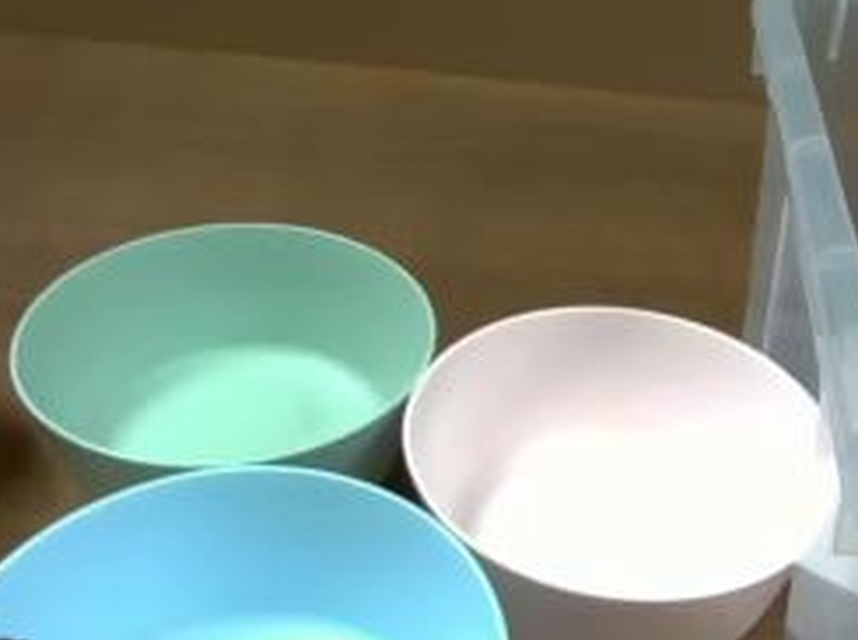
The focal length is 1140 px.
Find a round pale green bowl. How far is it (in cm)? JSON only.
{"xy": [225, 347], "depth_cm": 39.9}
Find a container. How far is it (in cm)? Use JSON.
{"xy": [621, 470], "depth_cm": 36.8}
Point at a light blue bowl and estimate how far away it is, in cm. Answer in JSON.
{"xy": [257, 613], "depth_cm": 29.5}
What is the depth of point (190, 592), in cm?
28.9
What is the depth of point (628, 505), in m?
0.354
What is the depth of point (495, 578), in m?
0.287
